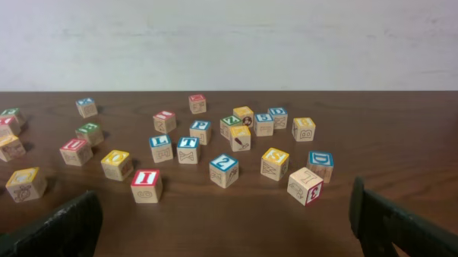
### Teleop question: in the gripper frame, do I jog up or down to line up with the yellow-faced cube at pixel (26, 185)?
down

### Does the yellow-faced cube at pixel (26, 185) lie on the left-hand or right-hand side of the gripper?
left

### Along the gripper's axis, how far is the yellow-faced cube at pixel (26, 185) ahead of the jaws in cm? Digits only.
17.6

